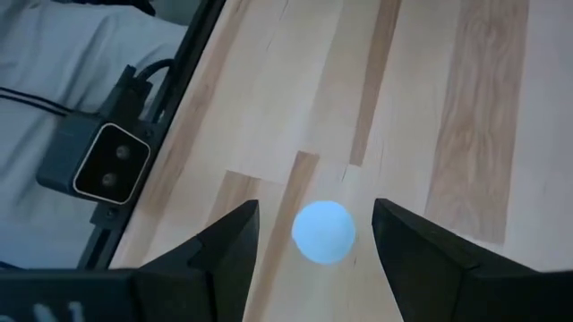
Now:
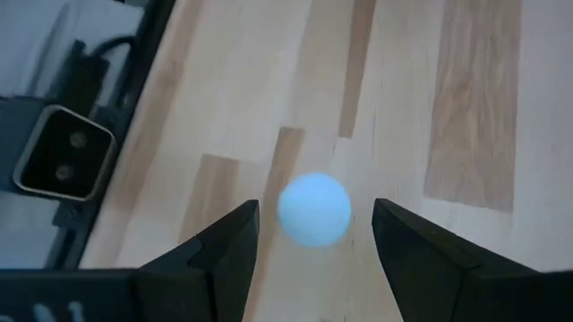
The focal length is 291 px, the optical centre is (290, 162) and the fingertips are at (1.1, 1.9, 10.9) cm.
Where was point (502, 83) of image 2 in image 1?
[502, 126]
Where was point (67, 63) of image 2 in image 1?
[118, 85]
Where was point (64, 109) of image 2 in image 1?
[115, 126]
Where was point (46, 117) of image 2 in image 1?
[100, 132]
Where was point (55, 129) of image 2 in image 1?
[105, 142]
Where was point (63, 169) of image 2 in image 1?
[108, 177]
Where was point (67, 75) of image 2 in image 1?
[117, 96]
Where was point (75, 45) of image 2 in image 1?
[127, 70]
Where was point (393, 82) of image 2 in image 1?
[402, 117]
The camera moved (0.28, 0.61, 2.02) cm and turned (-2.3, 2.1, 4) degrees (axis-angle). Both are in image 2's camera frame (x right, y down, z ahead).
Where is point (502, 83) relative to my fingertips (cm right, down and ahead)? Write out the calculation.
Same point in image 1: (502, 126)
Lens distortion: small
With the camera's turn undone = (502, 126) rotated by (2.3, -2.1, -4) degrees = (484, 101)
Shift in x = 484 - 502 = -18 px
Pixels from centre = 484 - 290 = 194 px
Depth = (focal length * move right - pixels from centre * move ahead) / shift = (291 * 0.28 - 194 * 2.02) / (-18) = (81.48 - 391.88) / (-18) = -310.4 / (-18) = 17.2 cm
Right of the camera ≈ 12.7 cm
Down from the camera ≈ -4.7 cm
From the fingertips = (right, down, depth) - fingertips = (12.7, -4.7, 17.2) - (1.1, 1.9, 10.9) = (11.6, -6.6, 6.3) cm
Between the fingers? no
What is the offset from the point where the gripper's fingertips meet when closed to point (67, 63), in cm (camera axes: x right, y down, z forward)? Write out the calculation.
Same point in image 1: (118, 85)
Lens distortion: small
With the camera's turn undone = (118, 85) rotated by (2.3, -2.1, -4) degrees = (96, 83)
Shift in x = 96 - 67 = 29 px
Pixels from centre = 96 - 290 = -194 px
Depth = (focal length * move right - pixels from centre * move ahead) / shift = (291 * 0.28 - (-194) * 2.02) / 29 = (81.48 - (-391.88)) / 29 = 473.36 / 29 = 16.3 cm
Right of the camera ≈ -12.7 cm
Down from the camera ≈ -5.6 cm
From the fingertips = (right, down, depth) - fingertips = (-12.7, -5.6, 16.3) - (1.1, 1.9, 10.9) = (-13.8, -7.5, 5.4) cm
Between the fingers? no
